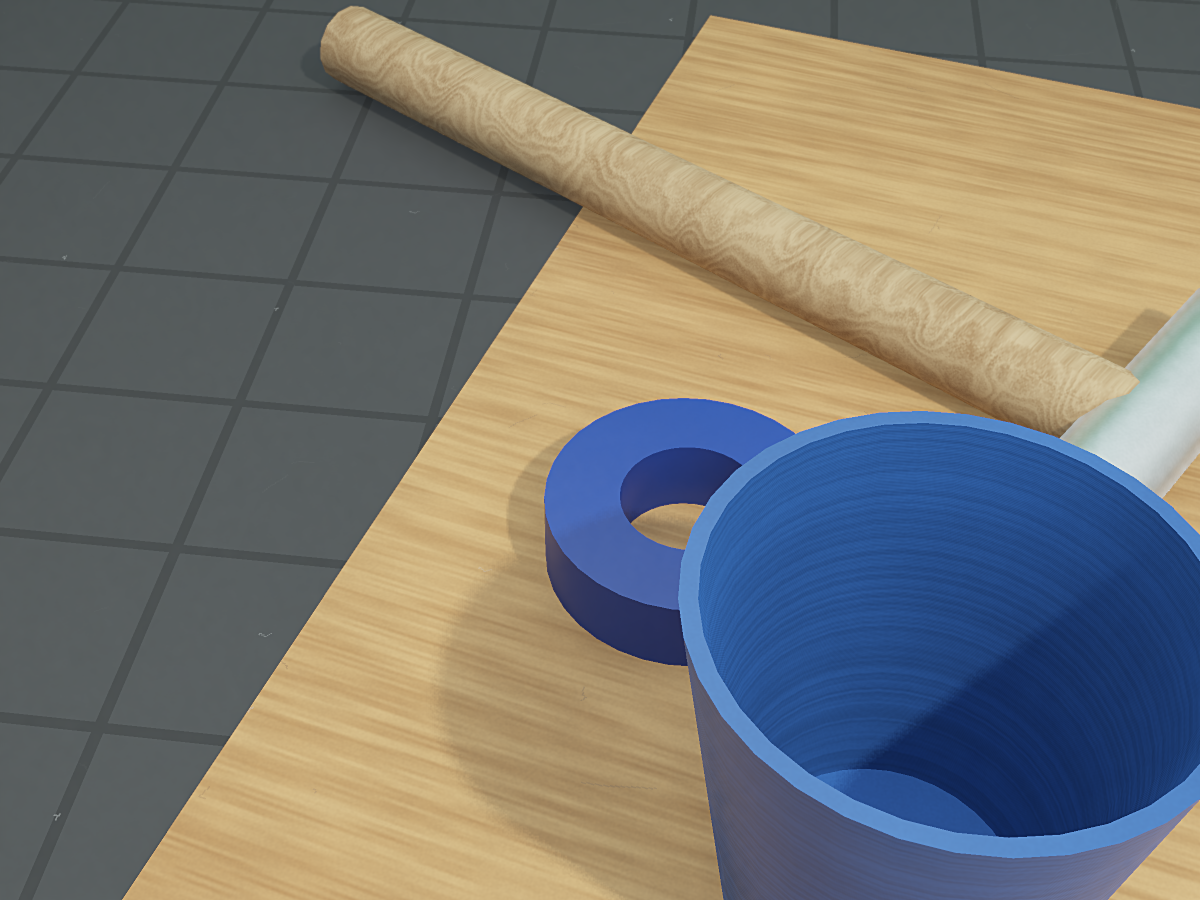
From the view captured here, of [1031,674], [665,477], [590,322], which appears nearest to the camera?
[1031,674]

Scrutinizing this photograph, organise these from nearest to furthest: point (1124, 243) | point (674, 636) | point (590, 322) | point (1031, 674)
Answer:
1. point (1031, 674)
2. point (674, 636)
3. point (590, 322)
4. point (1124, 243)

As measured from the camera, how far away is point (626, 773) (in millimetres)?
304

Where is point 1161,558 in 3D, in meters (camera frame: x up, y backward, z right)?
(-0.017, -0.237, 0.090)

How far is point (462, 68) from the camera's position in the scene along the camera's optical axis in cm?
45.3

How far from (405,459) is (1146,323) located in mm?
206

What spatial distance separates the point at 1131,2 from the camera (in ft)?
1.776

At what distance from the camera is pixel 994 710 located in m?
0.280

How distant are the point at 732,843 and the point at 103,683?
6.00 inches

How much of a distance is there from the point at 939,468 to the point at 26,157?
1.079 ft

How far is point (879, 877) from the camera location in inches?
8.09

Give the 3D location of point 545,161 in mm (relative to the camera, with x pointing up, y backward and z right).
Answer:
(84, -434, -16)

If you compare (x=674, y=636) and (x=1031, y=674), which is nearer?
(x=1031, y=674)

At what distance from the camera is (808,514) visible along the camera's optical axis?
256 millimetres

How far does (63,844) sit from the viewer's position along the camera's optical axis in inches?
11.49

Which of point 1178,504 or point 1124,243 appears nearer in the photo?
point 1178,504

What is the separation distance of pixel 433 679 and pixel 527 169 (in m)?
0.180

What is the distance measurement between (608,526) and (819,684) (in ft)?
0.215

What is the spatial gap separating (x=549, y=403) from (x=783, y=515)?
140 mm

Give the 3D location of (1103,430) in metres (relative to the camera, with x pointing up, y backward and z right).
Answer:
(0.004, -0.340, 0.115)

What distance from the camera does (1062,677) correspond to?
10.38 inches

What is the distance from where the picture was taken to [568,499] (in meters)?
0.333
